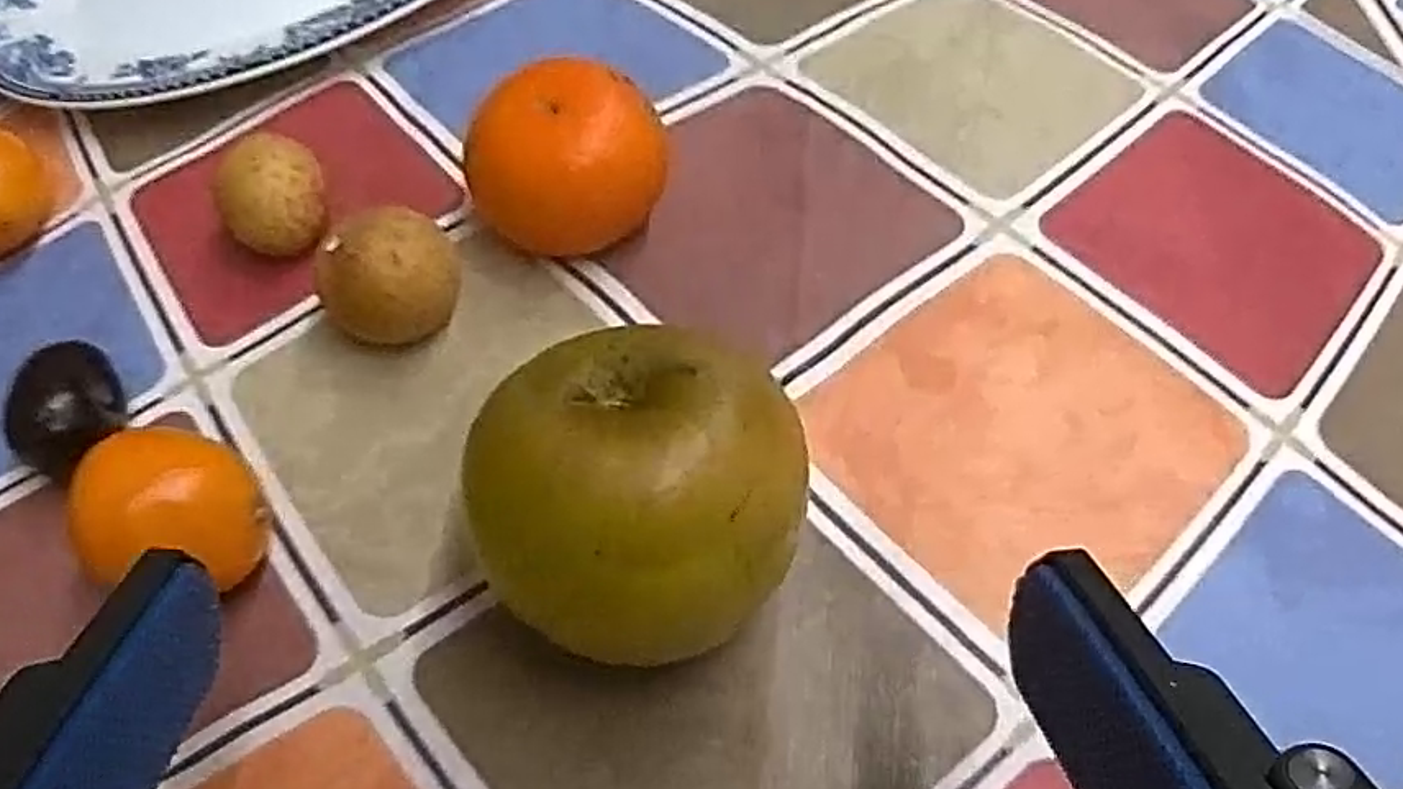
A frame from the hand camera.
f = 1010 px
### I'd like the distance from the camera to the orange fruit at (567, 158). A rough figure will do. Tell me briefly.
Somewhere near 19 centimetres.

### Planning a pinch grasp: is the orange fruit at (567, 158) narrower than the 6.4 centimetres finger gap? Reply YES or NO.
YES

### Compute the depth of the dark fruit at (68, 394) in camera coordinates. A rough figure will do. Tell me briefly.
17 centimetres, roughly.

